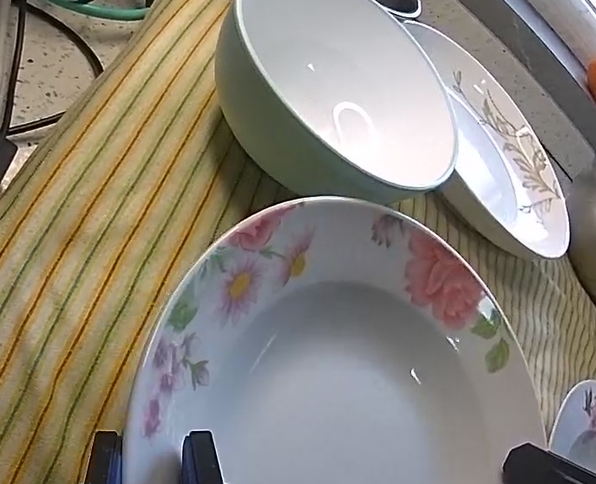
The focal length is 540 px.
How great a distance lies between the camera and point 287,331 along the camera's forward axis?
0.549ft

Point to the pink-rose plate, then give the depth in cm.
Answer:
(338, 409), 17.5 cm

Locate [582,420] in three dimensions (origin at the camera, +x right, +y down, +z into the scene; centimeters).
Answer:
(17.9, 9.6, 27.8)

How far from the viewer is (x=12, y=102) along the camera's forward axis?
0.641 ft

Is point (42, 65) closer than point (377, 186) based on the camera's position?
No

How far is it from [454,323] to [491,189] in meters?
0.177

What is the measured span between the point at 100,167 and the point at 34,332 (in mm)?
66

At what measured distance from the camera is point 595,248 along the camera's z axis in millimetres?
370

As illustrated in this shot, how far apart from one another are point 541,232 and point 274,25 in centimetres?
23.8

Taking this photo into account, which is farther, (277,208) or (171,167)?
(171,167)

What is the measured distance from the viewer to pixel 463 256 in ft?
0.954

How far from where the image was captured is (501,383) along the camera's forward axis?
204 mm

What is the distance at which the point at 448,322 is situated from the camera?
0.204 m

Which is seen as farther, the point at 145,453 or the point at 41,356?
the point at 41,356

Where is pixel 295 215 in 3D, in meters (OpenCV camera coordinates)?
(-0.001, -0.008, 0.160)

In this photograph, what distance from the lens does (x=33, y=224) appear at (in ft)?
0.508

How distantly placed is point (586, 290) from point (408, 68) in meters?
0.272

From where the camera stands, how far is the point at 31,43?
0.741 ft
